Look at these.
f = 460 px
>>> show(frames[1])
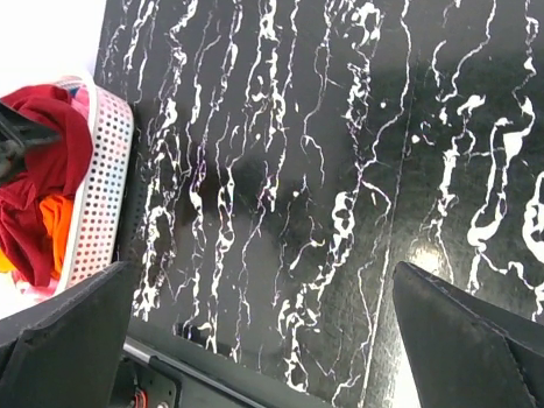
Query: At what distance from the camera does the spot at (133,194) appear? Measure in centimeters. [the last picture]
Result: approximately 67.5cm
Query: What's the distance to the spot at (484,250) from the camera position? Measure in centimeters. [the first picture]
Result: approximately 36.2cm
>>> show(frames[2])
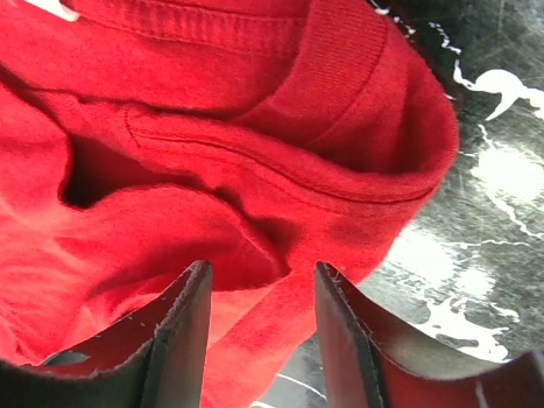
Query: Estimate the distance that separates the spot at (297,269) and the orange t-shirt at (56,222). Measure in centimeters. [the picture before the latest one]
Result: approximately 34.2cm
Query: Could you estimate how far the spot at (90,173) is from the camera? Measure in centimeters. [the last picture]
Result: approximately 17.7cm
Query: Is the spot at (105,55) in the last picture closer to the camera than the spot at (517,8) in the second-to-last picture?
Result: yes
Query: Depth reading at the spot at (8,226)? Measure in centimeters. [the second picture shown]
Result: approximately 22.2cm
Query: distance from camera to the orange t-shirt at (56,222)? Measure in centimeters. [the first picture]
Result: approximately 60.2cm
